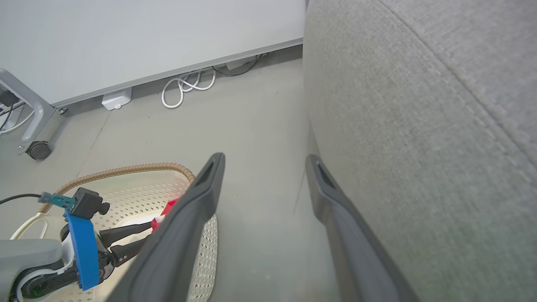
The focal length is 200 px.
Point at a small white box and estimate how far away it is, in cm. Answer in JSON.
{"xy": [115, 100], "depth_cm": 70.8}
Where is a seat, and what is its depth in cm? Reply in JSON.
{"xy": [419, 105], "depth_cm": 10.6}
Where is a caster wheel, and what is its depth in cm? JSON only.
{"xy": [39, 149], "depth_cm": 62.1}
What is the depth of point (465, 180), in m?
0.083
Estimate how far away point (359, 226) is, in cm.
6.6
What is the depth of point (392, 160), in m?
0.120
